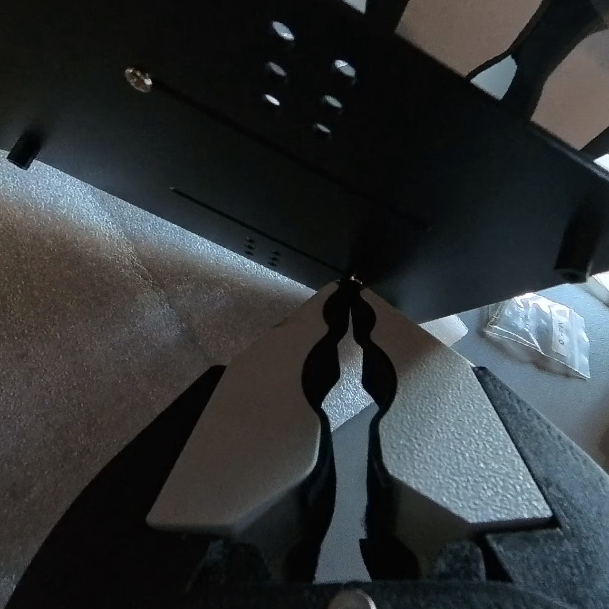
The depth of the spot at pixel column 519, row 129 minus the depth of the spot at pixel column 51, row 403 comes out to -0.082 m.
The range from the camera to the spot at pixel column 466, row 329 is 0.193 m.
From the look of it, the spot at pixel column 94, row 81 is 0.097 m from the camera.
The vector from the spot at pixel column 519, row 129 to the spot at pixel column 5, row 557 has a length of 0.154 m.
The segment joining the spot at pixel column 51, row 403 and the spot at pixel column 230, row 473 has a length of 0.094 m.
